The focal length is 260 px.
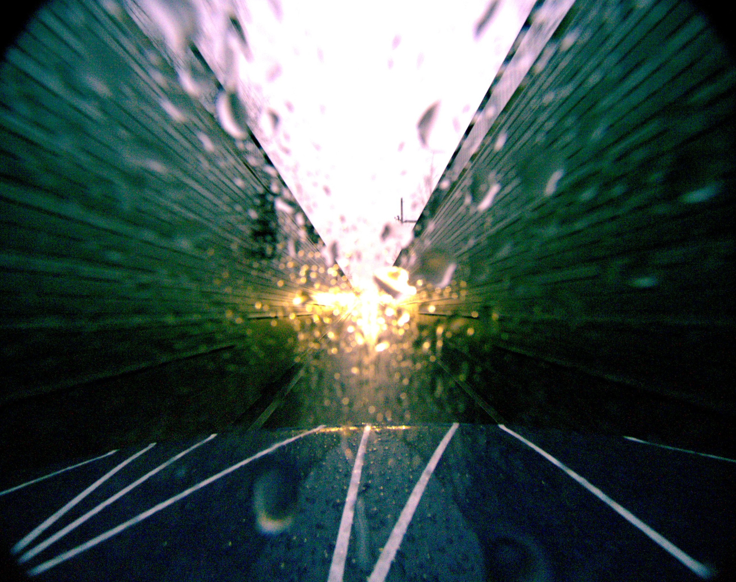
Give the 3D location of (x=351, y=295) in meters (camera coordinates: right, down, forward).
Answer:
(-2.65, 0.17, 38.85)

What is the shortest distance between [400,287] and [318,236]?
6785mm

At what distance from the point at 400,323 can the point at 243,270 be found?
8753mm

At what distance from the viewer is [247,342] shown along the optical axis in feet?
18.2

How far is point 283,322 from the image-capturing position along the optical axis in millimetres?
8060

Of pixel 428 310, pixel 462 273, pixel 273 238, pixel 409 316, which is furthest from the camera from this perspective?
pixel 409 316

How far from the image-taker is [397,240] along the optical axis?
25.7 m

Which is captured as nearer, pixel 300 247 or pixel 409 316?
pixel 300 247

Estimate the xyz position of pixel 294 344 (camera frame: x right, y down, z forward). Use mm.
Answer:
(-2443, 1644, 8395)

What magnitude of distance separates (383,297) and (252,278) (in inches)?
1337

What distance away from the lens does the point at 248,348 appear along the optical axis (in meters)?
5.71

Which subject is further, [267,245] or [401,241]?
[401,241]

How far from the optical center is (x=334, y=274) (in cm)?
1992

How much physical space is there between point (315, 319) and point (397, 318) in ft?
16.0

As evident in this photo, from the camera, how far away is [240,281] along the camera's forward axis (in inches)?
212

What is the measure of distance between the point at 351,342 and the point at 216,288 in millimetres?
4887

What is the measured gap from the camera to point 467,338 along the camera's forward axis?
5718mm

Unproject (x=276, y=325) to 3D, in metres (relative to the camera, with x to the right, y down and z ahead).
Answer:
(-2.65, 0.90, 7.34)

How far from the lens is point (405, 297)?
16.0 metres

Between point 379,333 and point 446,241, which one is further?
point 379,333

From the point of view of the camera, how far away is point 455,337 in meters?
6.67

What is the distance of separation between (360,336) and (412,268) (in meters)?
5.16

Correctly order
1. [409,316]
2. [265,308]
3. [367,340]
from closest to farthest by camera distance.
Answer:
1. [265,308]
2. [367,340]
3. [409,316]
